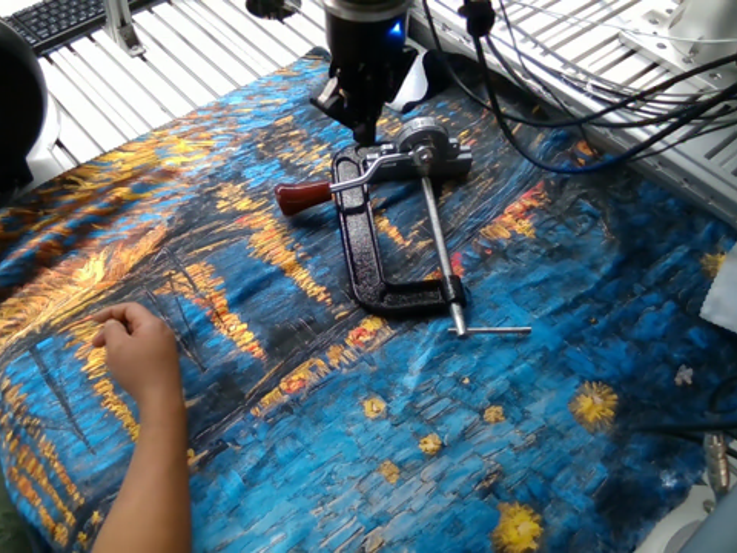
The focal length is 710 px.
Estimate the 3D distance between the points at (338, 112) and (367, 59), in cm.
6.3
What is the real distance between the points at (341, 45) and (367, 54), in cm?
2.5
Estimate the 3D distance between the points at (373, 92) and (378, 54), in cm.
6.2
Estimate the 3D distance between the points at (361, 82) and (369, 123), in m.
0.063
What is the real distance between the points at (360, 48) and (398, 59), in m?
0.093
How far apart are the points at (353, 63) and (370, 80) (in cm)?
2.7
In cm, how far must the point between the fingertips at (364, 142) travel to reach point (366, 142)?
1.4
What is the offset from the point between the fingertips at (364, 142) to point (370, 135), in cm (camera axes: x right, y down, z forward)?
0.6, -0.3, -1.9
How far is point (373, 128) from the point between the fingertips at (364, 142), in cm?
2.7
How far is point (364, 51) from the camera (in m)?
0.629
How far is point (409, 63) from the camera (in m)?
0.712
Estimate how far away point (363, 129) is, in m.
0.736
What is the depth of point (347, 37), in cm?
62.3
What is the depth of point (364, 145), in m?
0.755
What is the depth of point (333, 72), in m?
0.665
